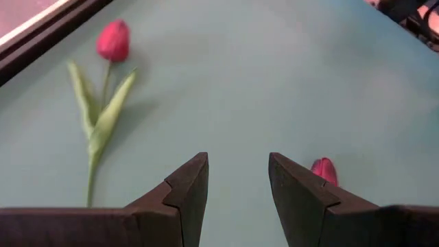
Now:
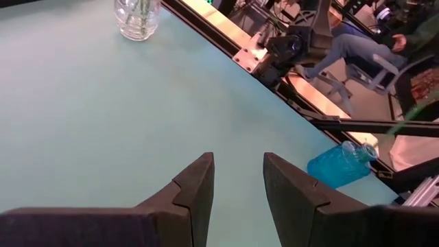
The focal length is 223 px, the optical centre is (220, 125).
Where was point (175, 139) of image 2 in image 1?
[320, 92]
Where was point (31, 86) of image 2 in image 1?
[196, 52]
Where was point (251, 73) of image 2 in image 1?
[375, 8]
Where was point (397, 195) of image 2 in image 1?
out of view
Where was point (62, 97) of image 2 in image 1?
[221, 59]
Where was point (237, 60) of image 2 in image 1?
out of view
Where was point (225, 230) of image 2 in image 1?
[378, 175]
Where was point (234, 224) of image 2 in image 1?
[384, 169]
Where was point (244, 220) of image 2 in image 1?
[392, 166]
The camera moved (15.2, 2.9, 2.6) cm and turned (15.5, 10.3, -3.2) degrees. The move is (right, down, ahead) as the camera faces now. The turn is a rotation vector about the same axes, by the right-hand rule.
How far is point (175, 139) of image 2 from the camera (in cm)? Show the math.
Match in image 1: (320, 92)
Lens distortion: small
Corrected for the turn = (320, 92) rotated by (-15.5, -10.3, 3.2) degrees = (275, 157)
Shift in x = 275 − 175 = 100 px
Pixels from centre = 275 − 220 = 55 px
Depth = (focal length × move right − pixels from centre × move ahead) ÷ shift = (223 × 15.2 − 55 × 2.6) ÷ 100 = (3389.6 − 143) ÷ 100 = 3246.6 ÷ 100 = 32.5 cm
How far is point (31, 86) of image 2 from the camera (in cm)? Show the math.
Match in image 1: (196, 52)
Lens distortion: small
Corrected for the turn = (196, 52) rotated by (-15.5, -10.3, 3.2) degrees = (159, 111)
Shift in x = 159 − 31 = 128 px
Pixels from centre = 159 − 220 = -61 px
Depth = (focal length × move right − pixels from centre × move ahead) ÷ shift = (223 × 15.2 − (-61) × 2.6) ÷ 128 = (3389.6 − (-158.6)) ÷ 128 = 3548.2 ÷ 128 = 27.7 cm
